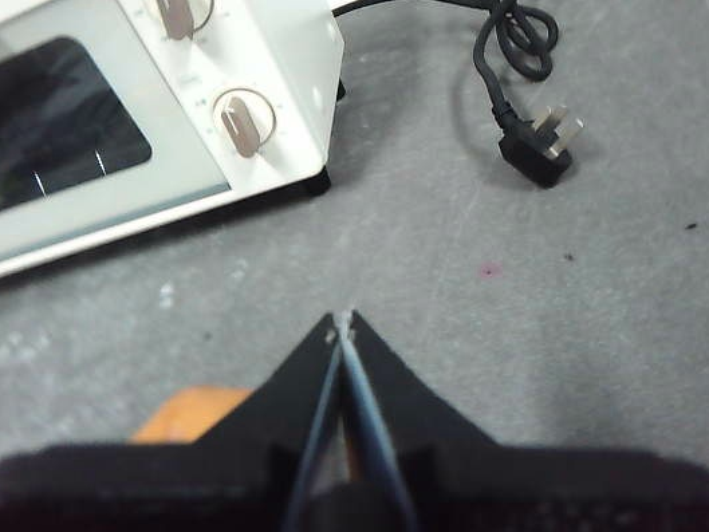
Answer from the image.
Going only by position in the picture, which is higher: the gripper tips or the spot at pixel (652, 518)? the gripper tips
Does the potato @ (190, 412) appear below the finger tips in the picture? yes
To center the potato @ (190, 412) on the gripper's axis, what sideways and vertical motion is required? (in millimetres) left: 55 millimetres / down: 77 millimetres
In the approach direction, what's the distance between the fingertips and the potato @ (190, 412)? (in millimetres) 66 millimetres
